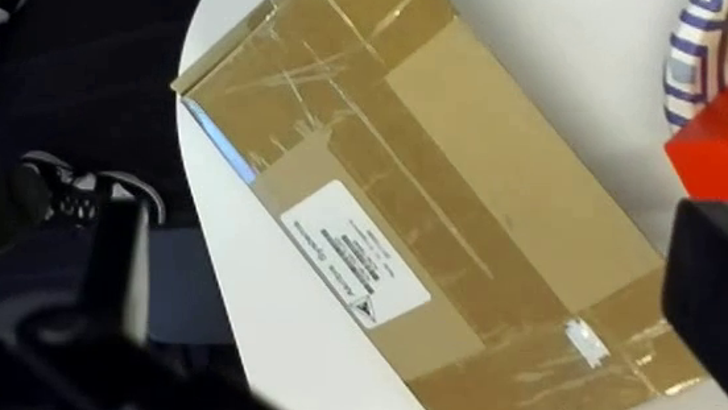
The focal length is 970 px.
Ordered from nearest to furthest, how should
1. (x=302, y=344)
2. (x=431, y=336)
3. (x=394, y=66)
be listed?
(x=394, y=66), (x=431, y=336), (x=302, y=344)

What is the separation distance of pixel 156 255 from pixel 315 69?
37.9cm

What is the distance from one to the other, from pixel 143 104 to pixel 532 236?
46.45 inches

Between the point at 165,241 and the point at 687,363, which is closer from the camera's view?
the point at 687,363

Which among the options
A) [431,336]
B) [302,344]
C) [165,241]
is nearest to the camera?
[431,336]

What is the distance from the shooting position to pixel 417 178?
47.2 centimetres

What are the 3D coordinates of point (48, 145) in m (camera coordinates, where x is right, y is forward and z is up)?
(-0.558, 1.655, 0.103)

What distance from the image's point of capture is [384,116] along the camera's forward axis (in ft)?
1.514

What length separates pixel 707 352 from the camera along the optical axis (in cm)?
15.9

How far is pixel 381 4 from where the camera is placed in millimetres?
438

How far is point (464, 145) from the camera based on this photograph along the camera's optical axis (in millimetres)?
453

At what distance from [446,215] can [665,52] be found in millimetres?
126

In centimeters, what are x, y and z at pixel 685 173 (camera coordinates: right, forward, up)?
(13.1, 42.8, 1.4)

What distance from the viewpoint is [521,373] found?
0.502m

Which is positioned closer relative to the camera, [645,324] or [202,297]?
[645,324]

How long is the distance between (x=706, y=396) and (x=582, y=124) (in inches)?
6.16

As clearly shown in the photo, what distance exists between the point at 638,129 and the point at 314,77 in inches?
6.23

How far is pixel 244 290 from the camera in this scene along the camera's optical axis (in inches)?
24.31

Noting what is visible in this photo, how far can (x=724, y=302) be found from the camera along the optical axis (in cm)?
15.3

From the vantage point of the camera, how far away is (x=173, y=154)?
156.3 cm

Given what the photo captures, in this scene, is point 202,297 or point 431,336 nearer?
point 431,336

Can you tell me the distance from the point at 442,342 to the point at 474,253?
0.197ft

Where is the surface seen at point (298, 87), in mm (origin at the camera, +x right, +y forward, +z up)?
(-32, 474, 58)
